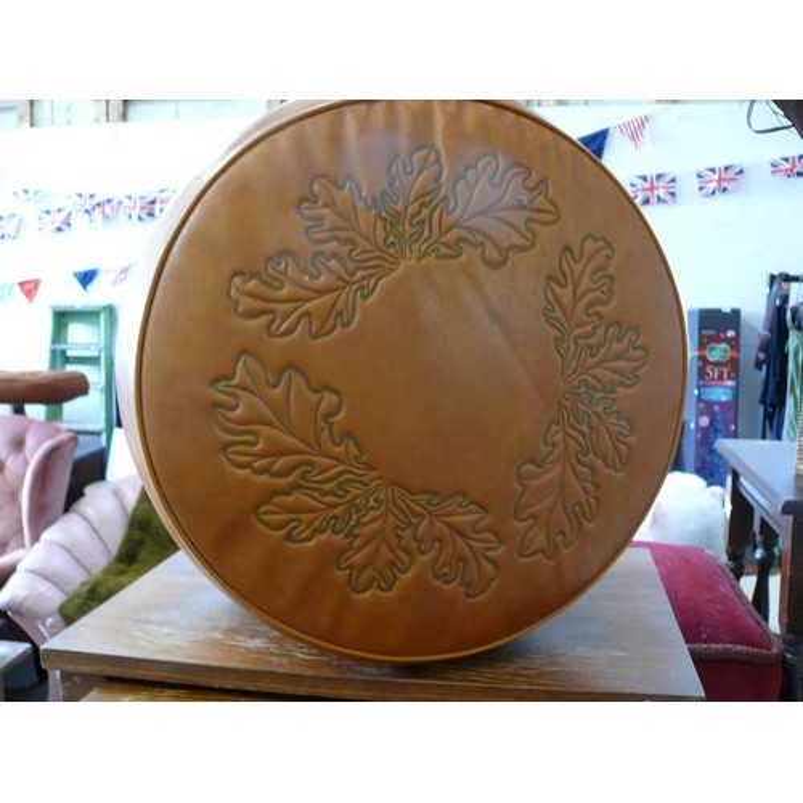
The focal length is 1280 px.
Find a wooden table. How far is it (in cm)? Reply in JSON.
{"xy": [264, 660], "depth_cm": 106.7}
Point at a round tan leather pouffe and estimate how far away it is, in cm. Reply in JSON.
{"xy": [403, 371], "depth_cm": 98.2}
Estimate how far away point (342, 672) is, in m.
1.052
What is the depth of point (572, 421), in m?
1.011
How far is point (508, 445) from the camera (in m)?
1.002
